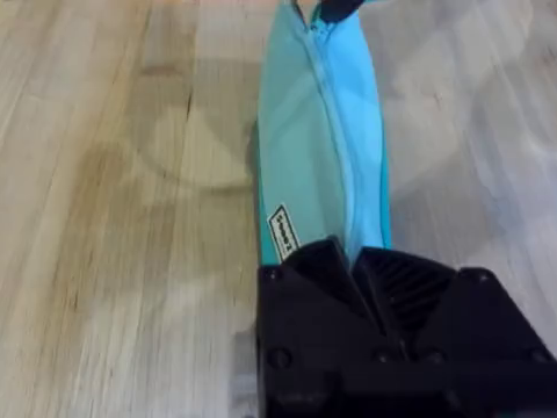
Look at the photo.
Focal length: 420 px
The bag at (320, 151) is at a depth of 0.207 m.
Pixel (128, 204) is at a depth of 0.293 m.
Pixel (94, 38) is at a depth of 0.374 m.
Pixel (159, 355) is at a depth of 0.245 m.
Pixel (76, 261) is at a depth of 0.268 m.
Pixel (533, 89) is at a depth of 0.390 m.
